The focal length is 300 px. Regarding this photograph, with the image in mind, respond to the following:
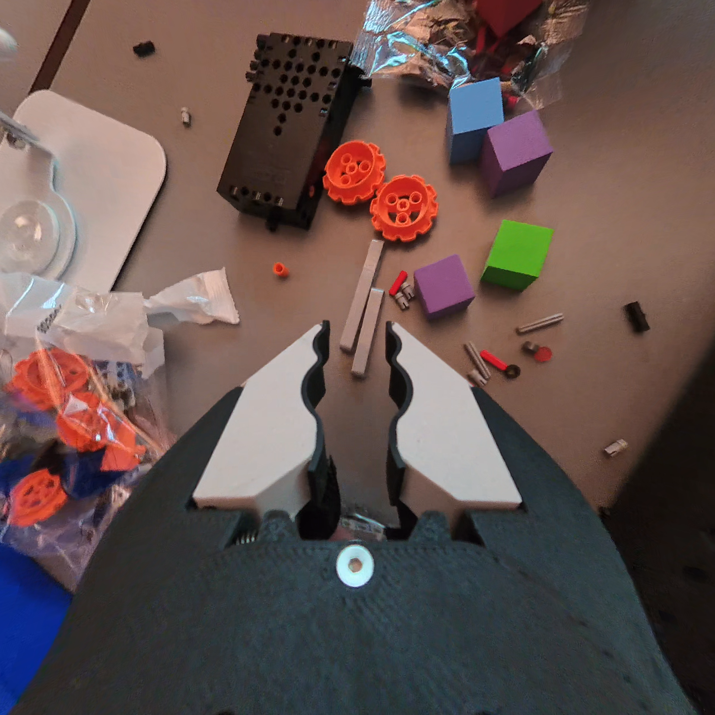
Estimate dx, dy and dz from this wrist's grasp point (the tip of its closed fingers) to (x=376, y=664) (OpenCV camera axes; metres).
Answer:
(0.002, 0.056, -0.112)

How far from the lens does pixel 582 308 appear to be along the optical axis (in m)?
0.166

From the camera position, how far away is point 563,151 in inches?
6.77

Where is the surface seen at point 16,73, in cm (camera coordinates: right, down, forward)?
(-29.9, -24.8, 26.3)

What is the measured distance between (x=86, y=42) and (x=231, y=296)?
0.858ft

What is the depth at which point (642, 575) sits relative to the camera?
13.6 centimetres

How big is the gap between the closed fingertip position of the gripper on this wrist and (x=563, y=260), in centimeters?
12.4

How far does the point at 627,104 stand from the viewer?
0.166m

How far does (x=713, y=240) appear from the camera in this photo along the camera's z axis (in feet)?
0.508

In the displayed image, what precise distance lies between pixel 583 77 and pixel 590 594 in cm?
25.1

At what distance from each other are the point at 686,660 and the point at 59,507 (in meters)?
0.357

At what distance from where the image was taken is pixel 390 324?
0.448ft

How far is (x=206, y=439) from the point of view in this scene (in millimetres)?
76

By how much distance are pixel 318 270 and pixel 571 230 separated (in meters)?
0.150

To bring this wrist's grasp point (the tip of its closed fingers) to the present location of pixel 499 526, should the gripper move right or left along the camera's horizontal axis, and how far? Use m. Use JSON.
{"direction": "right", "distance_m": 0.028}

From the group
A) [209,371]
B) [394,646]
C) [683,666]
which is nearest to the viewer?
[394,646]

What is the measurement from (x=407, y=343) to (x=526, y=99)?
0.169 metres

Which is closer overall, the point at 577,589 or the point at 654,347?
the point at 577,589

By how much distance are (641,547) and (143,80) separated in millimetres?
436

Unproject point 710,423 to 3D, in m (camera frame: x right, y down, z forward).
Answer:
(0.161, 0.030, 0.137)

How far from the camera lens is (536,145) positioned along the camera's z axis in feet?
0.496

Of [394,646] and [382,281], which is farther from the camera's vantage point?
[382,281]

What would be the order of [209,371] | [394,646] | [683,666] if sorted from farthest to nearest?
1. [209,371]
2. [683,666]
3. [394,646]

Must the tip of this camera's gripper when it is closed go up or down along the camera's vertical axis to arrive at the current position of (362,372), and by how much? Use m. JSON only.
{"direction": "down", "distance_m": 0.024}

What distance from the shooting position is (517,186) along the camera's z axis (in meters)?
0.173

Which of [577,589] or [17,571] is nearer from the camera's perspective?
[577,589]

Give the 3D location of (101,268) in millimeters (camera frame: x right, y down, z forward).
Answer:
(-195, -68, 228)
